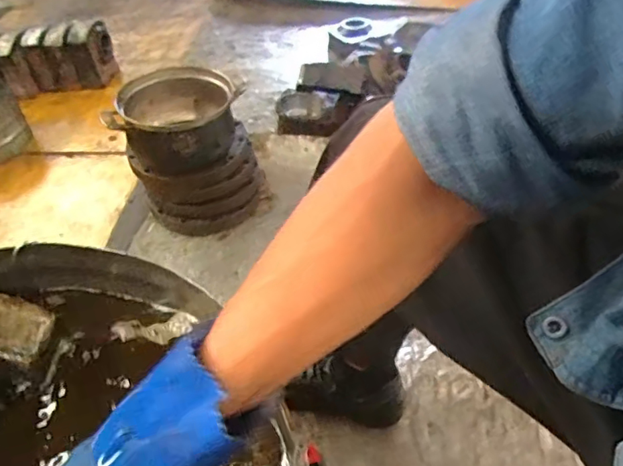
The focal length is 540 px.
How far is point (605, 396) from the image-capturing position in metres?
0.390

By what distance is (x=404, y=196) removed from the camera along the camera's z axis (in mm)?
303

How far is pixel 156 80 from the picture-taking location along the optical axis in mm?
1174

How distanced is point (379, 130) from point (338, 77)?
1358mm

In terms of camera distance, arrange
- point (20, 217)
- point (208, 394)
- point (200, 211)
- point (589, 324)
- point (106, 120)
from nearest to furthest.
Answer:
point (208, 394) < point (589, 324) < point (106, 120) < point (200, 211) < point (20, 217)

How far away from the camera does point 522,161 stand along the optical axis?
27.5 cm

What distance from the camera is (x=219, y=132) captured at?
44.10 inches

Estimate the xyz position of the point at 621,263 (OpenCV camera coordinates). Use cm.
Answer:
(23.2, 2.3, 41.8)

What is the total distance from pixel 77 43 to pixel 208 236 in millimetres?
1135

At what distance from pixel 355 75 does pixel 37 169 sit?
0.991 meters

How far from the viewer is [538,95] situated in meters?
0.258

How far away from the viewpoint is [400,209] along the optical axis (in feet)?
1.001

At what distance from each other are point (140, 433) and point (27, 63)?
184.6cm

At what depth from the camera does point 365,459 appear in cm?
80.5

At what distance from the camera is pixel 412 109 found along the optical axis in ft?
0.948

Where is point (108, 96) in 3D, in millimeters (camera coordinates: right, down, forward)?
(-762, -514, 1971)

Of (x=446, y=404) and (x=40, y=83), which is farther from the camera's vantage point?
(x=40, y=83)

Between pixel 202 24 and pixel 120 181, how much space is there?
1.074m

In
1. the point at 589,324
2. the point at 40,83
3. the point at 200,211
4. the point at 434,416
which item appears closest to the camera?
the point at 589,324

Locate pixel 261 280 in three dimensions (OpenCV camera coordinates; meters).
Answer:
(-0.031, 0.030, 0.329)

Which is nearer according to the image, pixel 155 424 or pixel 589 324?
pixel 155 424
